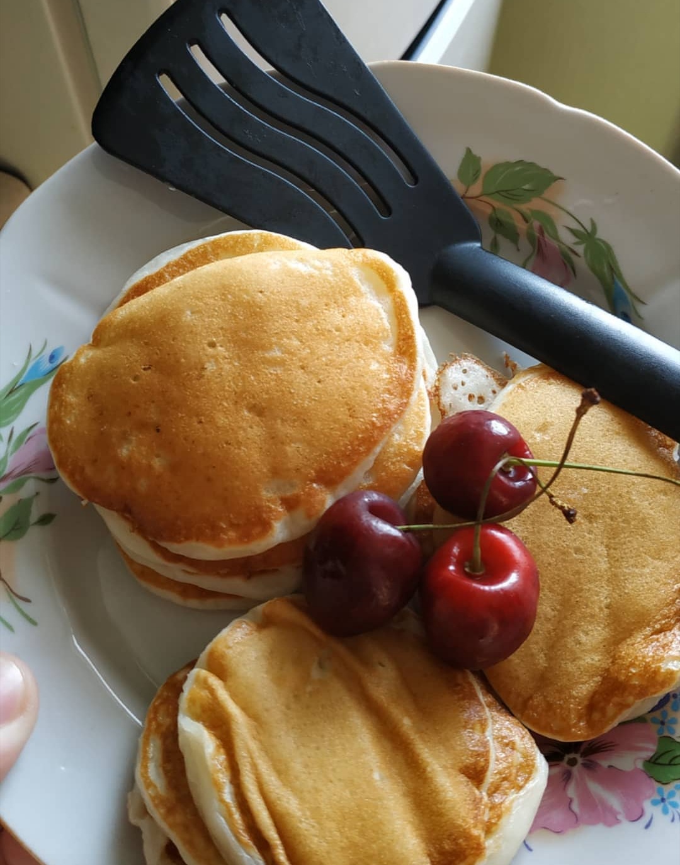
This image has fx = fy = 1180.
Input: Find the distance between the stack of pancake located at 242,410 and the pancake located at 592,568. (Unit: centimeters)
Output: 8.0
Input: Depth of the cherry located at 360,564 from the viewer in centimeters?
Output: 22.9
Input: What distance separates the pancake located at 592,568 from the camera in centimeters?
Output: 24.5
